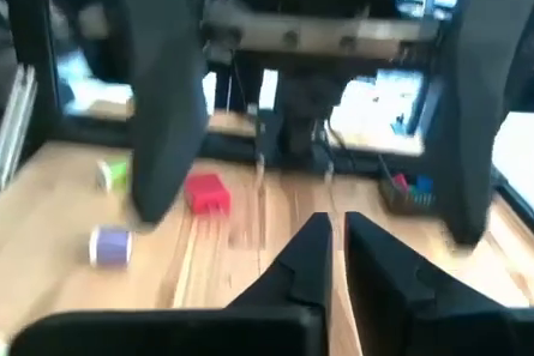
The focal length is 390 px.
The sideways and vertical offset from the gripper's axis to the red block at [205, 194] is 13.6 centimetres left and 15.5 centimetres down.
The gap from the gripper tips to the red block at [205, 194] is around 39.7 centimetres.
